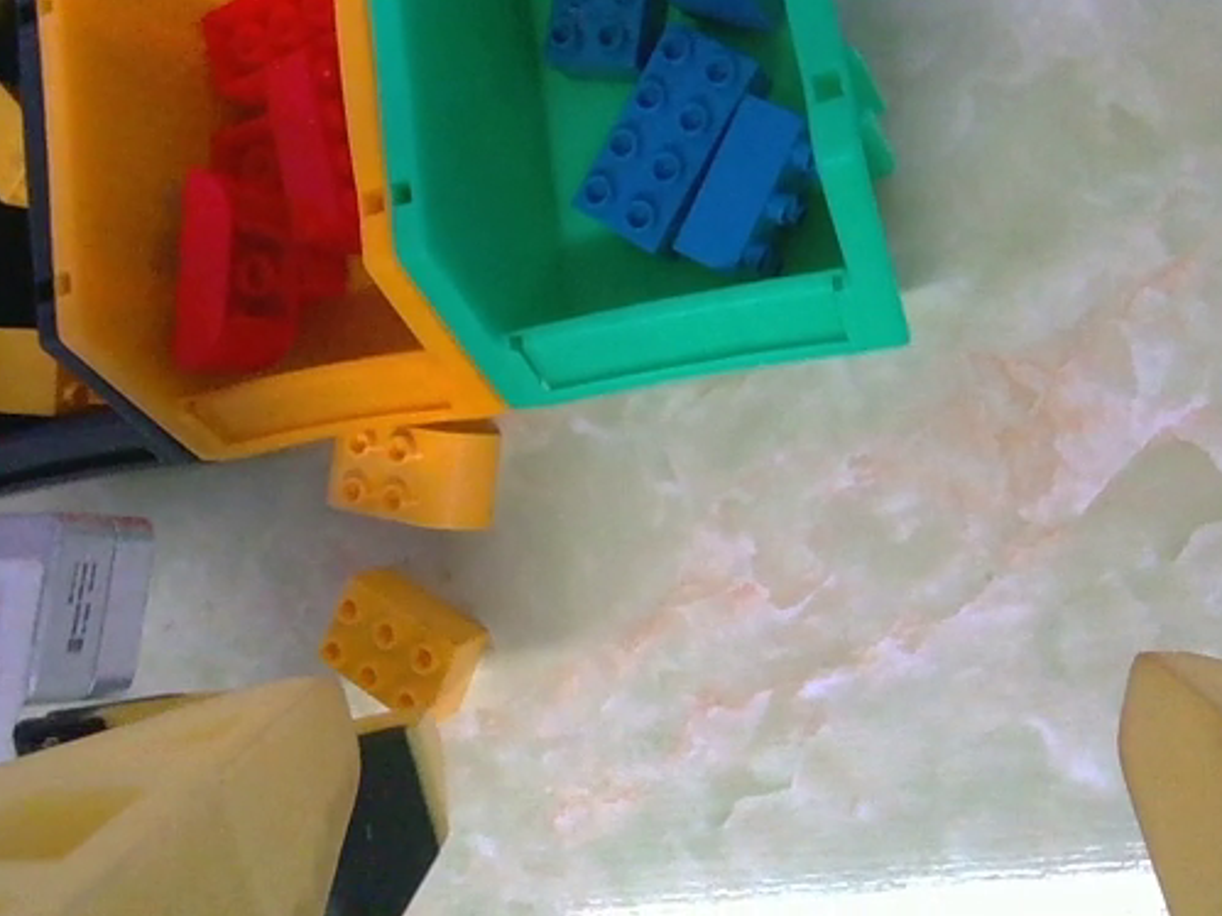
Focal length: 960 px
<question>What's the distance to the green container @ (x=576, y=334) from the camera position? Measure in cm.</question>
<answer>That's 26.5 centimeters.</answer>
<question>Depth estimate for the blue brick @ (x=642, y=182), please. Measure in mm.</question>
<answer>It's 284 millimeters away.</answer>
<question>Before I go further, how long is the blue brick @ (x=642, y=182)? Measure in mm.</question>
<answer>close to 61 millimeters</answer>
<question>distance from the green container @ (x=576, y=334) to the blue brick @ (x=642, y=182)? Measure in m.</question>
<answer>Straight line: 0.052 meters.</answer>
